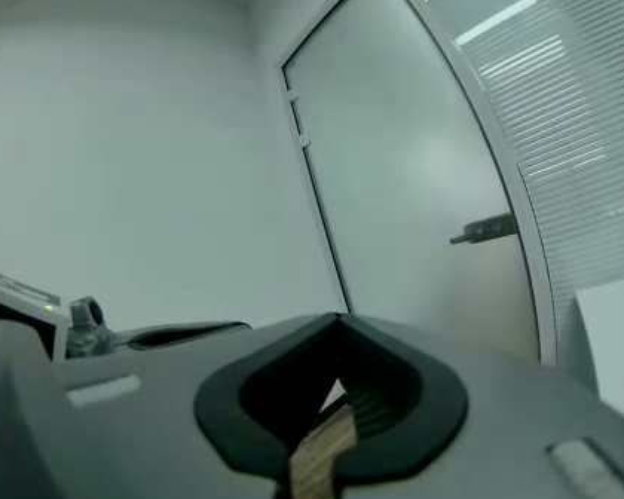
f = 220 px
**Question:** Would you say the surface at 494,327 lies more than 30 cm from where the camera is? (Y/N)
**Answer:** Y

**Question:** What depth does the camera see the surface at 366,103 at?
**Answer:** 73.3 cm

**Question:** Find the real distance, not the image one, between the surface at 421,216 and the surface at 156,113.
**Answer:** 121.5 cm

**Question:** Along the viewing direction, how far away is the surface at 156,113?
**Answer:** 81.8 cm

